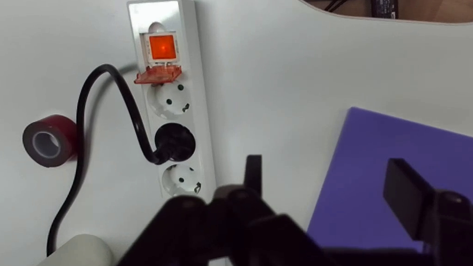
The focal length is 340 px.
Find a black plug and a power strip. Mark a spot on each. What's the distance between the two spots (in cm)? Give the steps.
Black plug: pixel (173, 139), depth ≈ 31.0 cm
Power strip: pixel (163, 18), depth ≈ 28.2 cm
Gap in the image plane ≈ 10.1 cm
Depth gap = 31.0 − 28.2 = 2.8 cm
Distance = √(gap in the image plane² + depth gap²) = √(10.1² + 2.8²) = 10.5 cm
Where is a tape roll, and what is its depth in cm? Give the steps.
Location: (50, 133)
Edges: (49, 116), (49, 166)
Apparent span = 166 − 116 = 50 px
True span ≈ 5.4 cm
Depth = focal length × true span ÷ apparent span = 340 × 5.4 ÷ 50 = 36.7 cm
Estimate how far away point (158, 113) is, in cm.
31.5
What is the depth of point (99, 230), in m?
0.41
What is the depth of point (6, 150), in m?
0.39
